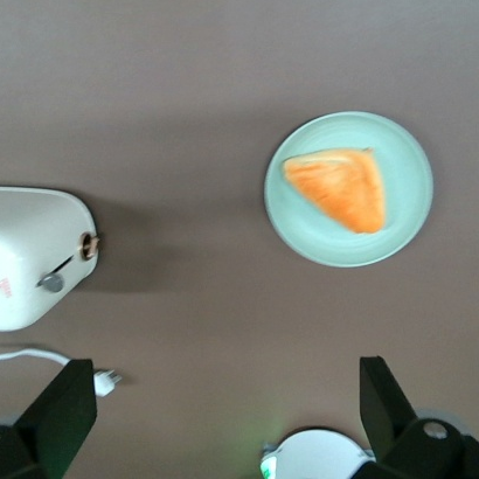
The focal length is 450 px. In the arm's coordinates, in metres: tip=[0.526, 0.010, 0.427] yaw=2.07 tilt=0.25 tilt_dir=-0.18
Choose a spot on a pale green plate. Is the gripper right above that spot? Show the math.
Pale green plate: at (316, 236)
Going straight down, the gripper lands at: (306, 133)
Error right in the picture ≈ 0.013 m
Error up in the picture ≈ -0.135 m
Picture right, in the arm's axes = (cos(yaw), sin(yaw)) = (cos(2.07), sin(2.07)) = (-0.479, 0.878)
Picture up, in the arm's axes = (-sin(yaw), cos(yaw)) = (-0.878, -0.479)
Move = error right * picture right + error up * picture up = 0.013 * (-0.479, 0.878) + (-0.135) * (-0.878, -0.479) = (0.112, 0.076) m
New position = tip + move = (0.526, 0.010) + (0.112, 0.076) = (0.638, 0.086) m
Distance to move = sqrt(0.112^2 + 0.076^2) = 0.135 m
Lined up (within 0.02 m)? 0.135 >= 0.02, so no
